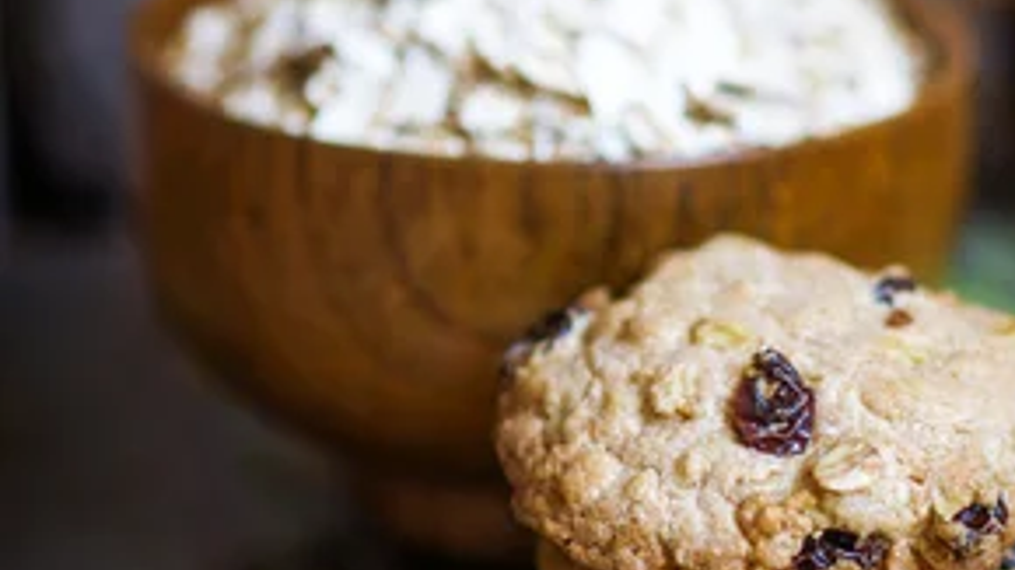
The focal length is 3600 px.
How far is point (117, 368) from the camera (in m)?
0.627
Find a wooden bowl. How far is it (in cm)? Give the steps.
Position in the image: (474, 250)
Endpoints: (159, 298), (964, 180)
Size in the image = sqrt((964 - 159)^2 + (298 - 180)^2) = 814 px
Actual size ≈ 11.5 cm
Depth = focal length * actual size / size in the image = 3600 * 11.5 / 814 = 50.9 cm
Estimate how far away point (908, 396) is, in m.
0.459
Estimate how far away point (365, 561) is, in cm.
55.3
